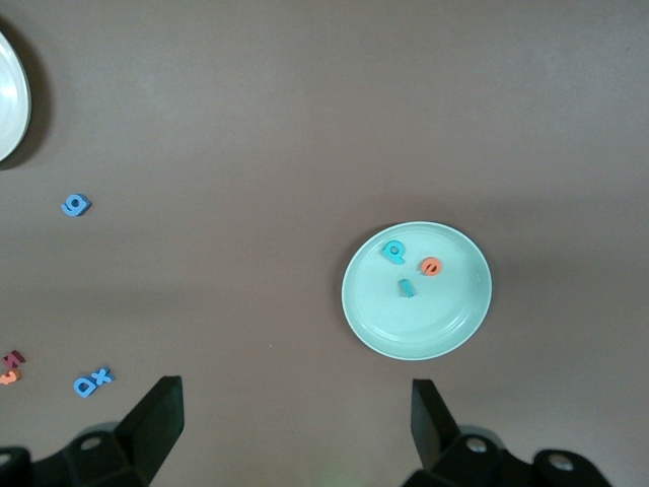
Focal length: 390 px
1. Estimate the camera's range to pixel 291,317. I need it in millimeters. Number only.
561
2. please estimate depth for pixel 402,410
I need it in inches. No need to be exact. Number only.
24
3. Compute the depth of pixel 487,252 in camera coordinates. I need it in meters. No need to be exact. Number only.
0.53
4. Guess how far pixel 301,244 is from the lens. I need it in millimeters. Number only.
531
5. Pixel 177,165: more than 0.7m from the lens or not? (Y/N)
N
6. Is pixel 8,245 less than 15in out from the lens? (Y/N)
N
